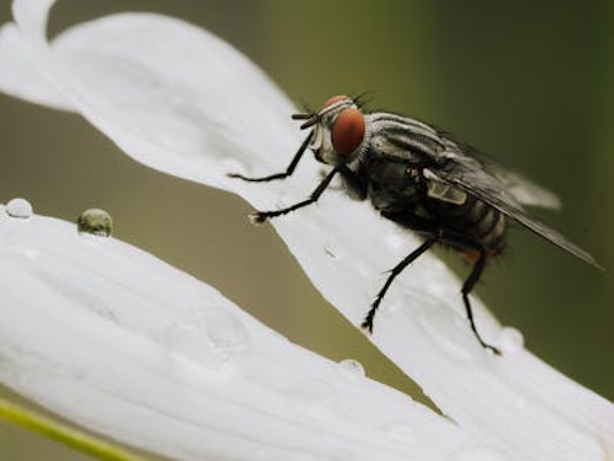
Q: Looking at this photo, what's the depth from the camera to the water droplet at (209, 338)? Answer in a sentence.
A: The distance from the camera to the water droplet at (209, 338) is 2.7 inches.
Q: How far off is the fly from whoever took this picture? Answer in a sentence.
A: The distance between the lens and the fly is 3.3 inches.
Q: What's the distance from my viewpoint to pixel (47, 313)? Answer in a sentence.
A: Along the camera's viewing axis, pixel (47, 313) is 2.6 inches out.
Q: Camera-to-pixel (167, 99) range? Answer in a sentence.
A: The camera sees pixel (167, 99) at a depth of 3.2 inches.
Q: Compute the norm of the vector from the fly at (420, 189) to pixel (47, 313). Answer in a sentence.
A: Measured point to point, the fly at (420, 189) and pixel (47, 313) are 0.9 inches apart.
